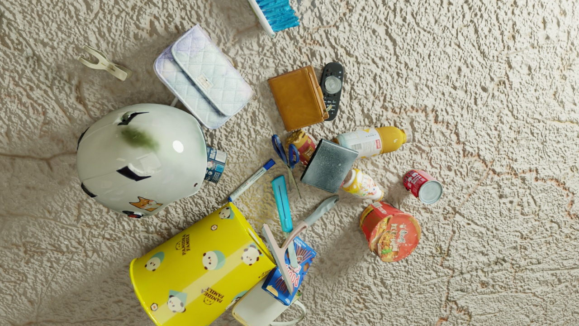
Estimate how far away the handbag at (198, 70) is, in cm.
86.7
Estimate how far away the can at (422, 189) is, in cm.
105.9
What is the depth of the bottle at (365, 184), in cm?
104.3
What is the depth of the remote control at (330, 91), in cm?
96.1
